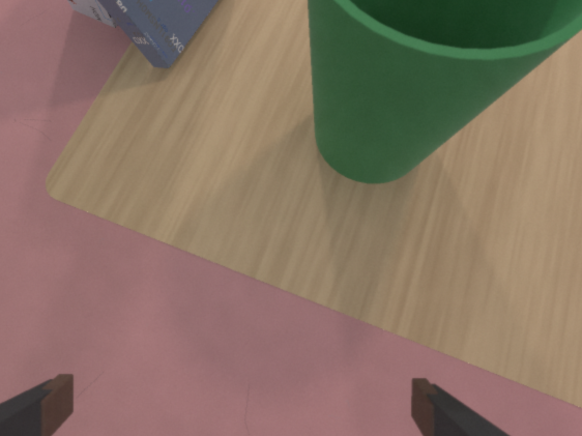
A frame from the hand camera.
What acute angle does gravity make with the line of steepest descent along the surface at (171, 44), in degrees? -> 26
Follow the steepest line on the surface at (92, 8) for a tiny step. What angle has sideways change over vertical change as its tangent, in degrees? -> 0
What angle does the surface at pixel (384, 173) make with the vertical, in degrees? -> 7
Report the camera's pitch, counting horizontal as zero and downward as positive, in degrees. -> 73
